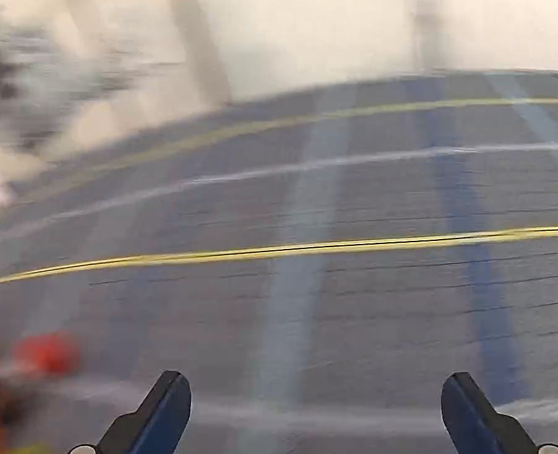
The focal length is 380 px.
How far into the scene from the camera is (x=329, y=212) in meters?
0.266

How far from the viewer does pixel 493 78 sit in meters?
0.418

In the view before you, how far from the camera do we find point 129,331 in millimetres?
229

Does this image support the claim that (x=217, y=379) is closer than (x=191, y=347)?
Yes

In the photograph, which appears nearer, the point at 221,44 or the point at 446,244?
the point at 446,244

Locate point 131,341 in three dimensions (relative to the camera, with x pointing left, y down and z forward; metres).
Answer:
(0.095, 0.069, 0.221)

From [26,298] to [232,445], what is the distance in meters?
0.286

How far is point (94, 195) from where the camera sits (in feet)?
1.511

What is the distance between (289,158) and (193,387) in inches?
9.19

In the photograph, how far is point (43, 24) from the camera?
38.50 inches

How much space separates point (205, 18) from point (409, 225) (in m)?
0.754

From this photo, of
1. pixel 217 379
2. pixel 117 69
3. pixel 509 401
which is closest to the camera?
pixel 509 401

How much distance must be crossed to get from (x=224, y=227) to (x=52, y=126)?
1316 mm

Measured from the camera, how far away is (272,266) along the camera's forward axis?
23.9cm

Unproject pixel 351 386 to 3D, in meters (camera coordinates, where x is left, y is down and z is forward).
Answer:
(-0.032, 0.070, 0.156)

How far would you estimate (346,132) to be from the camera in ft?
1.219

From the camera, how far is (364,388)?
15.3 cm

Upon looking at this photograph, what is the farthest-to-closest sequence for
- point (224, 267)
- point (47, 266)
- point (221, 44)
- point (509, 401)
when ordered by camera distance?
point (221, 44)
point (47, 266)
point (224, 267)
point (509, 401)

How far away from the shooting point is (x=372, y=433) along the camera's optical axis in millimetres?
135

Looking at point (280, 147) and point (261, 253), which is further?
point (280, 147)

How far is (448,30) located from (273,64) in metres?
0.387

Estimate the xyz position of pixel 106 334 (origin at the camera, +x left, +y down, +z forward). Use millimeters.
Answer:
(120, 69, 234)

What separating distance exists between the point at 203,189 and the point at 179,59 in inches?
26.26
